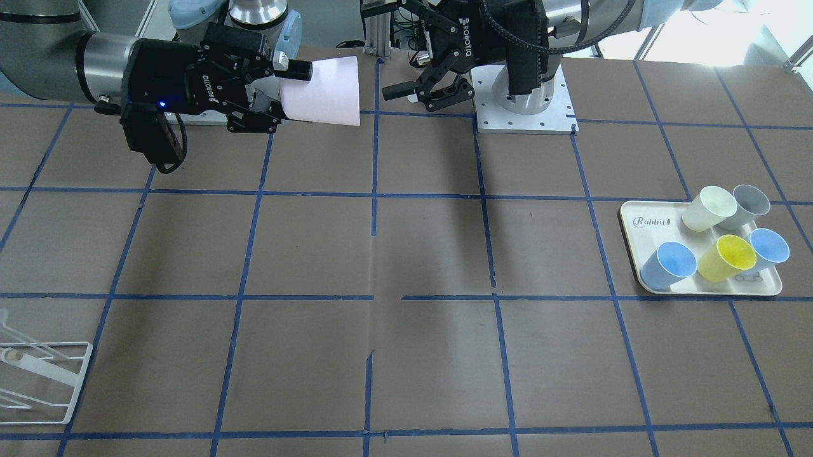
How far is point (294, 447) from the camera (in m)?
0.716
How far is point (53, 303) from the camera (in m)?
0.815
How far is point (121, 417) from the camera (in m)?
0.722
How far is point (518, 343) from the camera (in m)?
0.823
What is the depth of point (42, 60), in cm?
43.6
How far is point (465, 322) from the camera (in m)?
0.833
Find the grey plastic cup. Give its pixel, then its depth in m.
(751, 204), 0.937 m
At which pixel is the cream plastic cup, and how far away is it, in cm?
(713, 204), 93.8 cm
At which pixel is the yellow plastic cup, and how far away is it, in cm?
(732, 254), 88.0 cm
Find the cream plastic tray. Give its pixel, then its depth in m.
(647, 226), 0.959 m
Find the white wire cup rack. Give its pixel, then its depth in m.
(39, 382), 0.744 m
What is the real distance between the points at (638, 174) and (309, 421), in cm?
88.4
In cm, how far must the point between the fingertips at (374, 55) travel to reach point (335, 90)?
6.0
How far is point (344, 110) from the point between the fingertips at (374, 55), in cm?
6.9
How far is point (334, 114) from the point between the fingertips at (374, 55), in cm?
7.8
